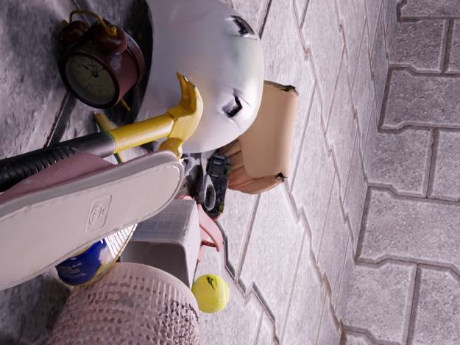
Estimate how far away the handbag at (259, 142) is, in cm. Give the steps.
Edge pixels: (265, 80), (251, 194)
True span across the view ~ 20.0 cm
Apparent span = sqrt((265 - 251)**2 + (194 - 80)**2) = 115 px
Focal length ~ 680 px
Distance from the camera = focal length * true span / apparent span = 680 * 20.0 / 115 = 118.3 cm
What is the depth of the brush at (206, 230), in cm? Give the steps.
Edge pixels: (180, 196), (199, 262)
True span across the view ~ 10.6 cm
Apparent span = sqrt((199 - 180)**2 + (262 - 196)**2) = 69 px
Distance from the camera = focal length * true span / apparent span = 680 * 10.6 / 69 = 104.5 cm
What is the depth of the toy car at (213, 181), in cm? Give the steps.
Edge pixels: (219, 152), (208, 215)
True span across the view ~ 10.6 cm
Apparent span = sqrt((219 - 208)**2 + (215 - 152)**2) = 64 px
Distance from the camera = focal length * true span / apparent span = 680 * 10.6 / 64 = 112.6 cm
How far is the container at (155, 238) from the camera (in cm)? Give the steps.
Edge pixels: (191, 199), (163, 270)
True span across the view ~ 10.4 cm
Apparent span = sqrt((191 - 163)**2 + (270 - 199)**2) = 76 px
Distance from the camera = focal length * true span / apparent span = 680 * 10.4 / 76 = 93.1 cm
